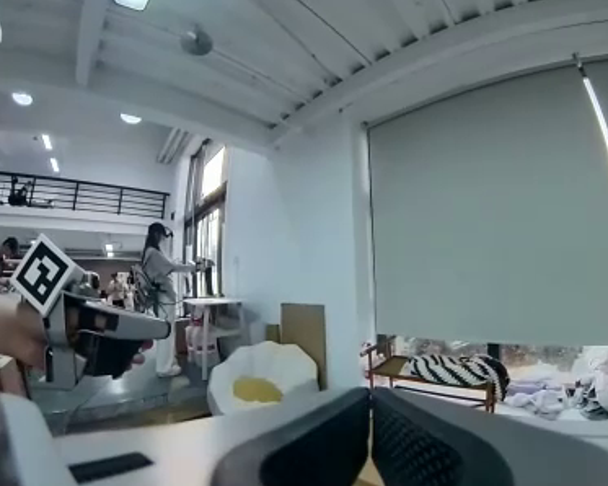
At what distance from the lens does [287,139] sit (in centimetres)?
261.3

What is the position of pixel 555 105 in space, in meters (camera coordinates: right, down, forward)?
(1.433, -0.927, 0.916)

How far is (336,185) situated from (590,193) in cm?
177.2

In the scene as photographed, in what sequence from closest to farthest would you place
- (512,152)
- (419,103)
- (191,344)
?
1. (512,152)
2. (419,103)
3. (191,344)

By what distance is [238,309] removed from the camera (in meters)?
2.513

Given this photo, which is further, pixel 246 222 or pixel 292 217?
pixel 246 222

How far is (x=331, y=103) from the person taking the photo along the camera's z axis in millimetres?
2030

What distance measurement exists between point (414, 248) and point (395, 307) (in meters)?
0.467

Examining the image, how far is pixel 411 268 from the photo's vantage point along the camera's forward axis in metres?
1.624

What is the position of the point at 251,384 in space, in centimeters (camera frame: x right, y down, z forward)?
(-47.1, 111.7, 186.4)

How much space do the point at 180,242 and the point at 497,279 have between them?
6945mm

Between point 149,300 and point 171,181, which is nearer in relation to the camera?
point 149,300

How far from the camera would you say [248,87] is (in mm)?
2134

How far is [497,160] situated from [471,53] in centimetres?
77.0

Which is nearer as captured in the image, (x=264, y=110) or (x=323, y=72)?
(x=323, y=72)

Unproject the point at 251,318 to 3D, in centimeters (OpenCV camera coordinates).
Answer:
(-64.0, 87.9, 291.2)

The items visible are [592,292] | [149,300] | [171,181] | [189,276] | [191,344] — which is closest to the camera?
[592,292]

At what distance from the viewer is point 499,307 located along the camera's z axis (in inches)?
43.92

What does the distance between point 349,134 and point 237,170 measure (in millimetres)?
2051

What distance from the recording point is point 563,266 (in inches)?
33.72

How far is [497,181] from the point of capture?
1.197m

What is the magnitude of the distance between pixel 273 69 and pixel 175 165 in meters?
6.275

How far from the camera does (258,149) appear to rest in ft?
8.891
